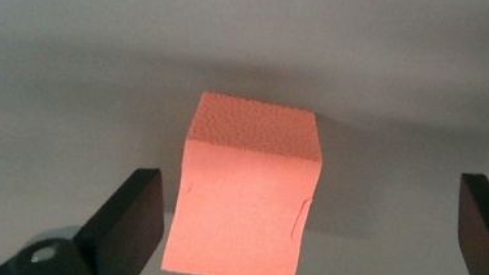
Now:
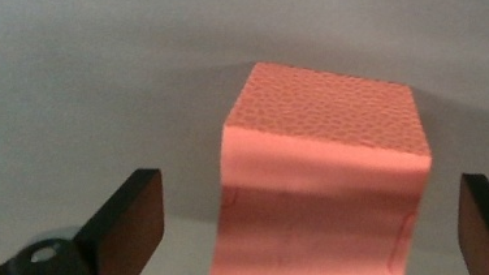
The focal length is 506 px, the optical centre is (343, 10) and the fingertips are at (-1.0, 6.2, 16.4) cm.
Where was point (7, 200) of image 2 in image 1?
out of view
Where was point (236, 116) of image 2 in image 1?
[193, 132]
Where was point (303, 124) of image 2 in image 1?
[239, 138]
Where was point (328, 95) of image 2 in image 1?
[255, 118]
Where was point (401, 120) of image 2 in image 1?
[305, 137]
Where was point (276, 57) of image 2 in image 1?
[218, 88]
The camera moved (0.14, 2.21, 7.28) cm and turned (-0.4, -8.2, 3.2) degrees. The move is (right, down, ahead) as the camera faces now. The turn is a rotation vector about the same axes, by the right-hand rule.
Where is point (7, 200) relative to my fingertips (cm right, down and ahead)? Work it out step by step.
Same point in image 1: out of view, so can't triangulate
Depth by eye ≈ 20.7 cm
Right of the camera ≈ -13.9 cm
Down from the camera ≈ 7.8 cm
Offset = (right, down, depth) - fingertips = (-13.9, 7.8, 20.7) - (-1.0, 6.2, 16.4) = (-12.9, 1.6, 4.3) cm
Between the fingers? no
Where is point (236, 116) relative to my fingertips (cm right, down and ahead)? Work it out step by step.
Same point in image 1: (193, 132)
Lens distortion: small
Corrected for the turn = (193, 132) rotated by (0.4, 8.2, -3.2) degrees = (276, 131)
Disparity in x = 276 - 236 = 40 px
Pixels from centre = 276 - 343 = -67 px
Depth = (focal length * move right - pixels from centre * move ahead) / disparity = (506 * 0.14 - (-67) * 7.28) / 40 = (70.84 - (-487.76)) / 40 = 558.6 / 40 = 14.0 cm
Right of the camera = (x - centre x) * depth / focal length = (236 - 343) * 14.0 / 506 = -3.0 cm
Down from the camera = (y - centre y) * depth / focal length = (116 - 10) * 14.0 / 506 = 2.9 cm
Offset = (right, down, depth) - fingertips = (-3.0, 2.9, 14.0) - (-1.0, 6.2, 16.4) = (-2.0, -3.3, -2.4) cm
Between the fingers? no
